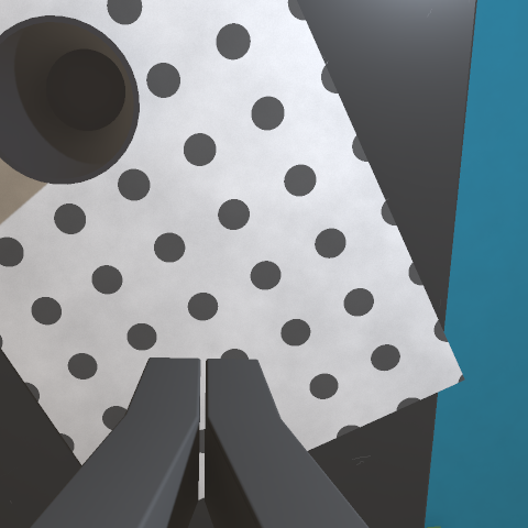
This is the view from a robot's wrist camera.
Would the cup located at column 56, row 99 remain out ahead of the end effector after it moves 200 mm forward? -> yes
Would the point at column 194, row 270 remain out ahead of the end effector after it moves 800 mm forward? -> no
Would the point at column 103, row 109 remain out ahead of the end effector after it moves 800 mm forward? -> no
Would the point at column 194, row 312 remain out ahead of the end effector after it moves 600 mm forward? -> no
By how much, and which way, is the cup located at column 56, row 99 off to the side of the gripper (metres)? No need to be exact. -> 0.10 m to the left, more or less.
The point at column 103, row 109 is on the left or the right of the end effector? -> I'm going with left.
